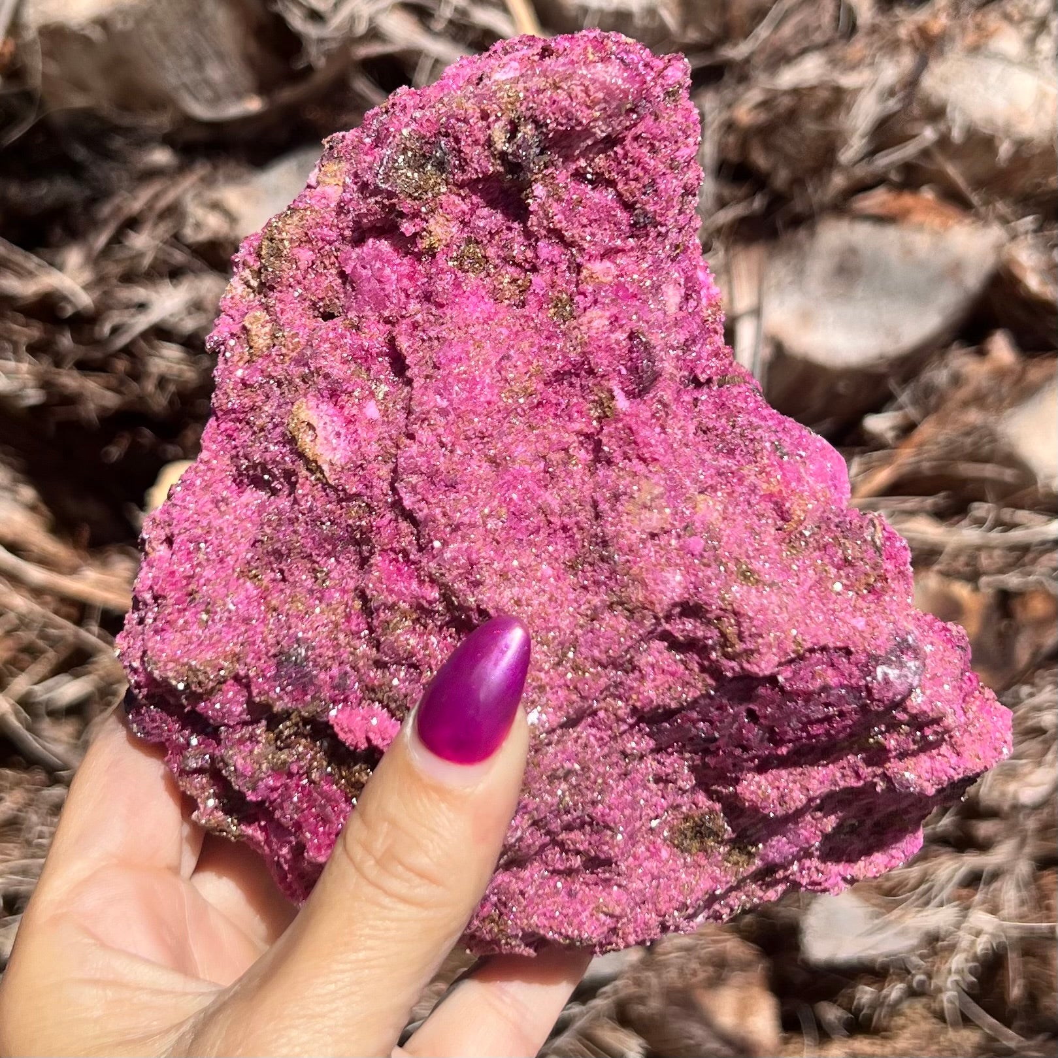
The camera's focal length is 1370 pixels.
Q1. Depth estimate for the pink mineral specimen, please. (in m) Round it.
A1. 0.18 metres.

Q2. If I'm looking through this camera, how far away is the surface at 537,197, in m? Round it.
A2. 0.18 metres.

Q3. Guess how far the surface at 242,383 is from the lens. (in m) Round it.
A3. 0.19 metres.

